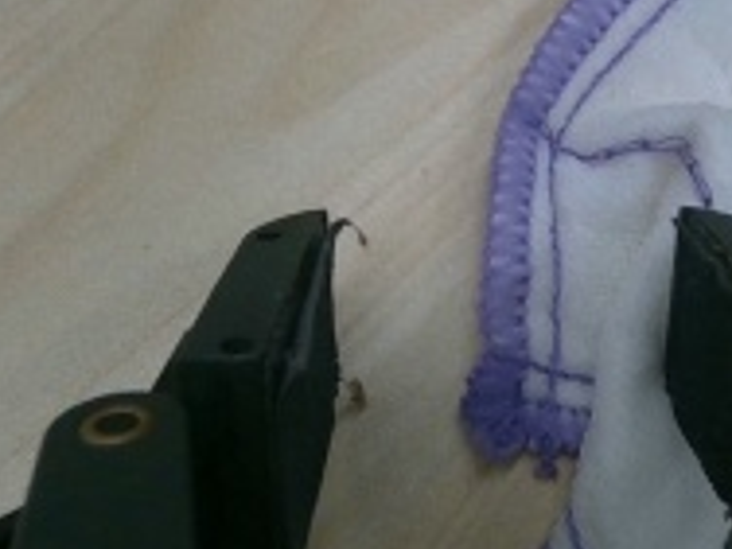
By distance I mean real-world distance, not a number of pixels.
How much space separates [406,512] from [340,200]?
0.04 meters

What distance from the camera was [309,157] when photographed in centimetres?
12.6

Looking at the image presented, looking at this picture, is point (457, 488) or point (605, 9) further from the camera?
point (605, 9)

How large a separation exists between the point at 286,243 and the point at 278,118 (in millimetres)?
42

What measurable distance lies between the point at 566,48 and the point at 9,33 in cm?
8.7

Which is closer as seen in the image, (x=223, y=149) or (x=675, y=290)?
(x=675, y=290)

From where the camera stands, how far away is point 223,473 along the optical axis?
0.07 metres

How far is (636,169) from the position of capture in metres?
0.12

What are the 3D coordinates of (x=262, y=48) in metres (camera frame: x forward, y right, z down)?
(0.132, -0.016, -0.035)

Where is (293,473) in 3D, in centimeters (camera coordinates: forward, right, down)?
(7.6, -0.6, 1.7)

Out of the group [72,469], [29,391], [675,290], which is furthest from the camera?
[29,391]

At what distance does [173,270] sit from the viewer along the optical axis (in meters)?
0.12

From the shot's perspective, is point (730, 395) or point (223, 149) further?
point (223, 149)

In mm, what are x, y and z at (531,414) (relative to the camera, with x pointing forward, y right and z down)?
(115, 23, 19)

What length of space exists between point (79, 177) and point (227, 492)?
68 millimetres

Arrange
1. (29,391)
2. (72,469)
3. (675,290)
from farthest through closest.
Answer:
(29,391), (675,290), (72,469)

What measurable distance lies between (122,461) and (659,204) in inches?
3.47

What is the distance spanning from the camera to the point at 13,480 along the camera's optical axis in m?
0.11

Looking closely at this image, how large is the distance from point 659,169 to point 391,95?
43 mm

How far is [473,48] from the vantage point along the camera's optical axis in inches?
5.17

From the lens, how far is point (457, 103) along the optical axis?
12.9 centimetres

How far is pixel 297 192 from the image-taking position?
125mm

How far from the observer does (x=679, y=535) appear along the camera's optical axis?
0.359ft
